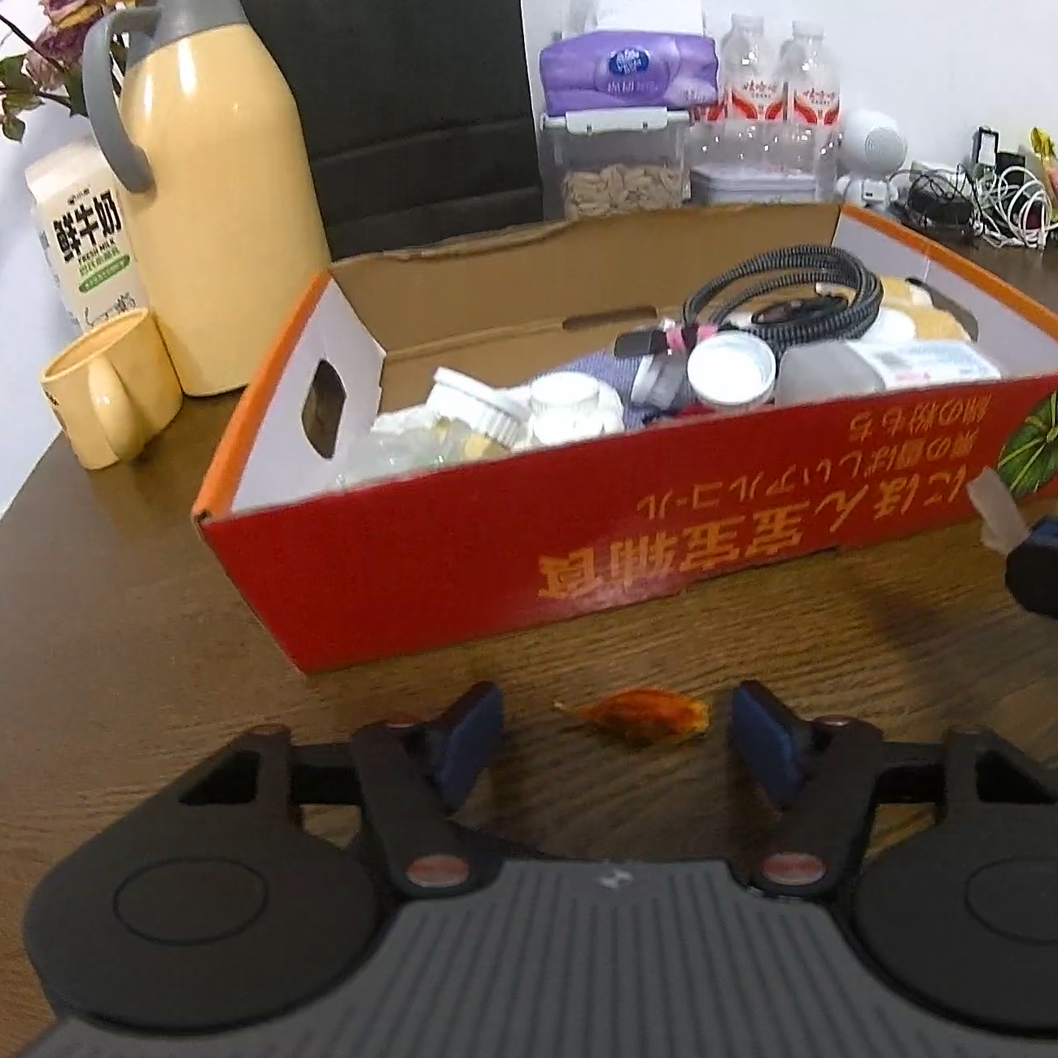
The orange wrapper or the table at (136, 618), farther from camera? The table.
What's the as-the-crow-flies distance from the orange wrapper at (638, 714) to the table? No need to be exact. Approximately 22 cm.
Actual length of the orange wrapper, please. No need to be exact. Approximately 4 cm.
